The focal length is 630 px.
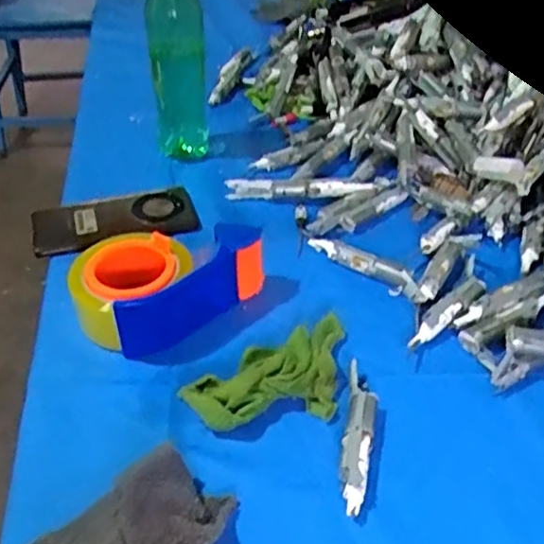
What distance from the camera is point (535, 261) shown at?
59.9 centimetres

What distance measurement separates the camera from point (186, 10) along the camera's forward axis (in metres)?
0.648

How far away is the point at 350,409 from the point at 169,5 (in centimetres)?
44.1

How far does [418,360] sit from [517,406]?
7.8cm

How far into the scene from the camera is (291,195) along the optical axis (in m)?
0.671

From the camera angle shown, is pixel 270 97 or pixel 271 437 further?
pixel 270 97

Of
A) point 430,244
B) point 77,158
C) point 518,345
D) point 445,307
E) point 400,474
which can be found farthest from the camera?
point 77,158

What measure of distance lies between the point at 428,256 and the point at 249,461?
27.4 cm

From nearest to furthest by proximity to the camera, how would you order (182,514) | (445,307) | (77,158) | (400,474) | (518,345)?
(182,514) < (400,474) < (518,345) < (445,307) < (77,158)

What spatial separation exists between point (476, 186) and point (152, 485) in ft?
1.498

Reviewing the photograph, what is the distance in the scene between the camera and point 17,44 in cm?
180.8

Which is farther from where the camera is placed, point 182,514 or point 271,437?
point 271,437

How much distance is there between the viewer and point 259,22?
3.506ft

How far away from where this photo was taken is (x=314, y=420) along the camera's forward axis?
46.6cm

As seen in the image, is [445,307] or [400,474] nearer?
[400,474]

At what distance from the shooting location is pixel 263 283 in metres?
0.575

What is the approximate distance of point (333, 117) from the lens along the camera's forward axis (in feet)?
2.531

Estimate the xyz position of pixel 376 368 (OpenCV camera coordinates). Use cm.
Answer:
(8.2, 7.6, 50.4)

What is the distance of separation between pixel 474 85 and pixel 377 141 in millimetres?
137

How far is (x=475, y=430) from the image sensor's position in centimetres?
46.6

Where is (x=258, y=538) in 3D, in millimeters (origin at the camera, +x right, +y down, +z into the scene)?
(-9, 169, 398)

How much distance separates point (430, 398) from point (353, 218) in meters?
0.223

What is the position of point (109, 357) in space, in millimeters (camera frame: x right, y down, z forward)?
(-132, 69, 506)
